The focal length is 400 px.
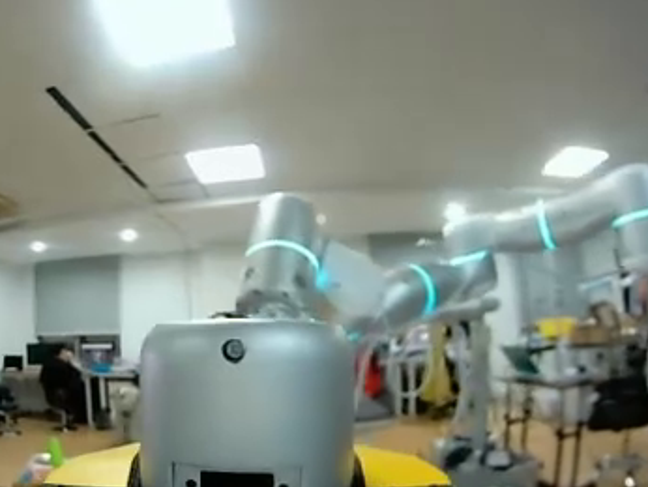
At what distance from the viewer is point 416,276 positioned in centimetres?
67.2

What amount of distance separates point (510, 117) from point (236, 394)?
3.44m

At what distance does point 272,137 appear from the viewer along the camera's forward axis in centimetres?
305.7

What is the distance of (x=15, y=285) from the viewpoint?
4.62m

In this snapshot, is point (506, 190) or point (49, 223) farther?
point (506, 190)

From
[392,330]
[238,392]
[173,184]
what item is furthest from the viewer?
[173,184]

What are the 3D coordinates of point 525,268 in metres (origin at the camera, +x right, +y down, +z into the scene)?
(2.923, 0.296, 5.205)

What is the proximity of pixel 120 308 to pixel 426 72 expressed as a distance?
478.4 centimetres

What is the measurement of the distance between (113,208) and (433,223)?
414.0 cm

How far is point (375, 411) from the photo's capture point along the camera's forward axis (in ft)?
5.40

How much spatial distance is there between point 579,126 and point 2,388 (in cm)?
709.9

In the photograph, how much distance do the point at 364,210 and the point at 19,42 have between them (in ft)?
12.81

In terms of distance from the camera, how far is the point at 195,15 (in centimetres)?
160.2

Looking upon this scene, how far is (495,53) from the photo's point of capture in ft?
7.16

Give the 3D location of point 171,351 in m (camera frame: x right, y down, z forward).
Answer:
(-0.031, 0.022, 0.076)

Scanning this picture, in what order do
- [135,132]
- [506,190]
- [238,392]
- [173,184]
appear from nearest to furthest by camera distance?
[238,392] < [135,132] < [173,184] < [506,190]

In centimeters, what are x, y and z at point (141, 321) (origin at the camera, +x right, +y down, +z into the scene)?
(-248.4, 105.3, 495.3)

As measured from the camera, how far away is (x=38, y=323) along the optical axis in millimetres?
4637

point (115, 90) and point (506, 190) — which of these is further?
point (506, 190)

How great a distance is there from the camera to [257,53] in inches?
82.21

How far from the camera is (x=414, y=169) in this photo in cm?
384.0

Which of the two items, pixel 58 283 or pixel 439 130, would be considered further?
pixel 58 283

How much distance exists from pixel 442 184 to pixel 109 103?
3371 millimetres
